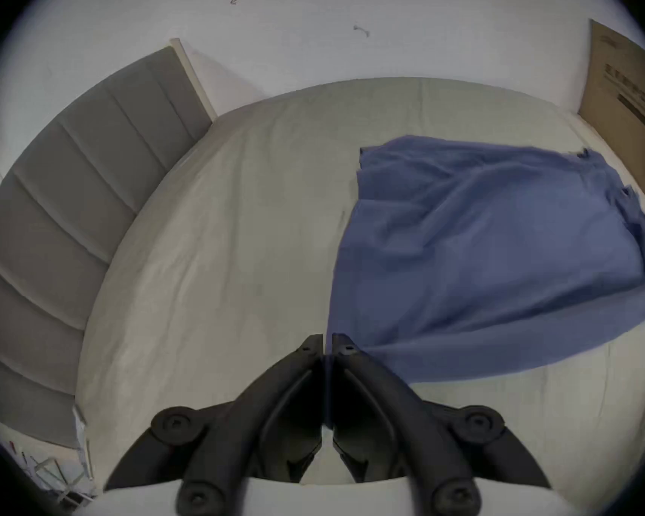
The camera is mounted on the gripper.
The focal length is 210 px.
**Determine whether the spot at (281,279) is positioned farther from the camera than the spot at (172,86).**
No.

**Does the spot at (327,141) lie beyond 20 centimeters of the camera?**
Yes.

**Not the pixel distance, the real one: how far is the spot at (234,114) from the spot at (196,136)?**
Best guess: 14.8 centimeters.

**Tell me if the spot at (234,114) is beyond 100 centimeters from the camera.**
No.

**The spot at (354,243) vs the spot at (196,136): is the first one farther from the camera?**
No.

